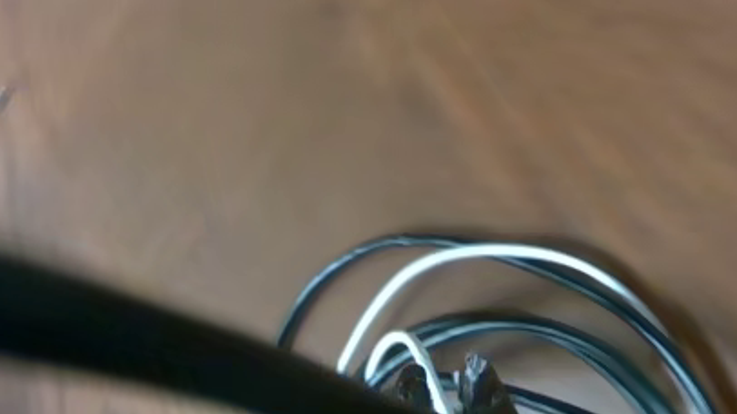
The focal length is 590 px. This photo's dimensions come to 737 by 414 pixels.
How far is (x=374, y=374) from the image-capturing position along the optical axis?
0.210m

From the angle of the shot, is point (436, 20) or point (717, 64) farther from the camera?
point (436, 20)

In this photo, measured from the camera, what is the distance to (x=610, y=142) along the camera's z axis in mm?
182

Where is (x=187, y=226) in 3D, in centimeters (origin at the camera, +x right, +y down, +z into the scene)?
(-8.8, 0.9, 30.2)

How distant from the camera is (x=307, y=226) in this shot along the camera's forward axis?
253mm

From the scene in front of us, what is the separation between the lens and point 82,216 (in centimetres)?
36.3

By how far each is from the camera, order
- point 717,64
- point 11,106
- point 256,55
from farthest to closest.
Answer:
1. point 11,106
2. point 256,55
3. point 717,64

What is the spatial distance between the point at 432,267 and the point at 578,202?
56mm

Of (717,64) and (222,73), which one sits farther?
(222,73)

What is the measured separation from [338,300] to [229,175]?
0.096m

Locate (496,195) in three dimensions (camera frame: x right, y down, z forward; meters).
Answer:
(0.045, -0.004, 0.202)

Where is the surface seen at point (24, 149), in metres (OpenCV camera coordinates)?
(-0.238, -0.040, 0.435)

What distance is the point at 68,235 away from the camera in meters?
0.368

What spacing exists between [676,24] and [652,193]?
56mm

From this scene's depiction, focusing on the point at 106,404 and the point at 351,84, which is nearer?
the point at 351,84

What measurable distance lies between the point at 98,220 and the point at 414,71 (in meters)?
0.215

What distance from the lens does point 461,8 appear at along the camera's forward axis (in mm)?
232

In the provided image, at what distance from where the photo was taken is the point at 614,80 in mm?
186

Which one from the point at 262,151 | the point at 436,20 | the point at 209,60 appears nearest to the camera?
the point at 436,20

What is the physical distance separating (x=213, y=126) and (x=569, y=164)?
19.1cm

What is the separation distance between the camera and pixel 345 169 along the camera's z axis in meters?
0.247

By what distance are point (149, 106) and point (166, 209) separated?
72 millimetres

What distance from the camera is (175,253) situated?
0.992 ft
